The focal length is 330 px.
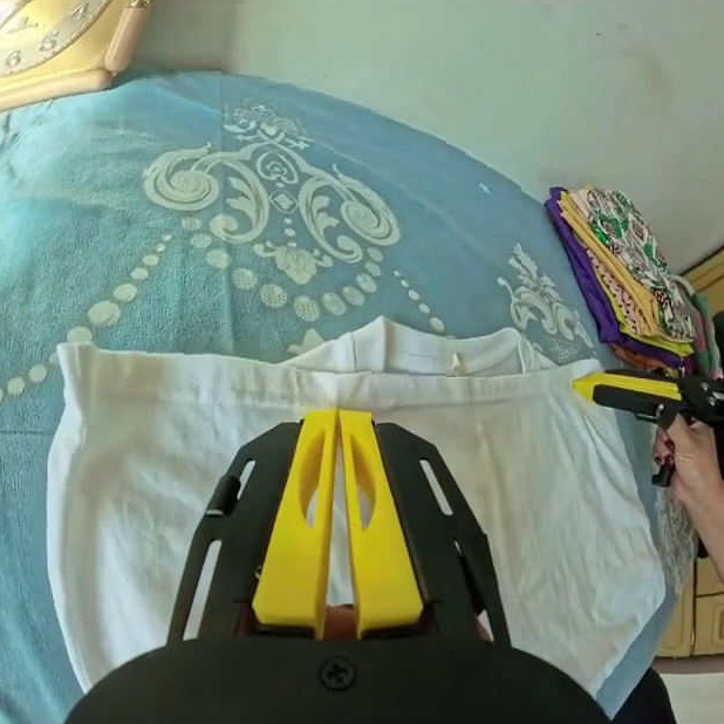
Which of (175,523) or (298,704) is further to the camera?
(175,523)

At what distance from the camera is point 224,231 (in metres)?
0.214

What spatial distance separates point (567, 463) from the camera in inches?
10.64

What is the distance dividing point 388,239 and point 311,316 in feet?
0.421

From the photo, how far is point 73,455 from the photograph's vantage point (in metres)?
0.102

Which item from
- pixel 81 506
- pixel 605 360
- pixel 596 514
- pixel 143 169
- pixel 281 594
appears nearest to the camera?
pixel 281 594

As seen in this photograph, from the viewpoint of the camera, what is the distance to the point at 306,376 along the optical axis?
176mm

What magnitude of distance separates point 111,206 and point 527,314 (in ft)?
1.357

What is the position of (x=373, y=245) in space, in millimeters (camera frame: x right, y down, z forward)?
(10, -101, 279)

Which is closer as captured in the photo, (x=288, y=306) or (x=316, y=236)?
(x=288, y=306)

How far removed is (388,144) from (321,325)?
1.104 feet

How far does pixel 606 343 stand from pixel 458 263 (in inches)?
14.67

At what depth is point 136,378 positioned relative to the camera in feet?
0.422

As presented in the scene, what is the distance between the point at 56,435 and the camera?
106 millimetres

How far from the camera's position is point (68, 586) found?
81mm

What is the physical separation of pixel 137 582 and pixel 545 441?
312 mm

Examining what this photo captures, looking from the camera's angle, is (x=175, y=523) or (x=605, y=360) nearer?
(x=175, y=523)

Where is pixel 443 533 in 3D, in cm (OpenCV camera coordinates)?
(2.1, 4.1, 7.2)

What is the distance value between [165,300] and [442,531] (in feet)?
0.601

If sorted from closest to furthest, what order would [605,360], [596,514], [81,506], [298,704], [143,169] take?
[298,704] → [81,506] → [143,169] → [596,514] → [605,360]

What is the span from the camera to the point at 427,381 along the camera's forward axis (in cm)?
22.3

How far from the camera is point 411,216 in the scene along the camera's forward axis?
13.11 inches

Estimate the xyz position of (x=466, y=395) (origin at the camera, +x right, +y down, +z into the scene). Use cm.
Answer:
(7.8, 2.3, 23.8)
